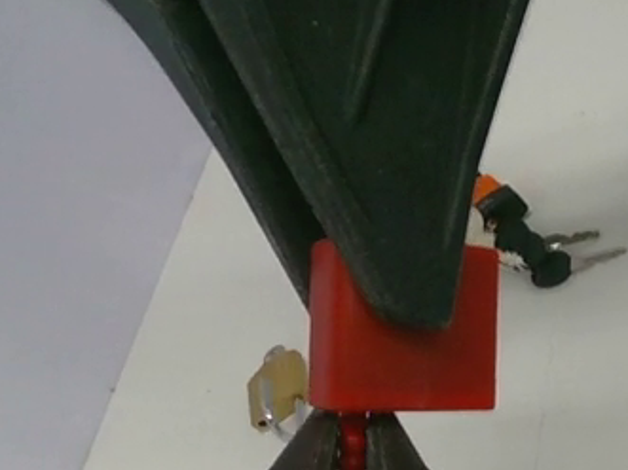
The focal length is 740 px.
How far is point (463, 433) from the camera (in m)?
0.406
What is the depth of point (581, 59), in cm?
49.4
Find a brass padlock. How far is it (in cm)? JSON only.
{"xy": [277, 389], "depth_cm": 50.5}
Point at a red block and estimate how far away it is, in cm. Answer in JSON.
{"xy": [370, 364], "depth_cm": 12.4}
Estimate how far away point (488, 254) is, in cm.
13.4
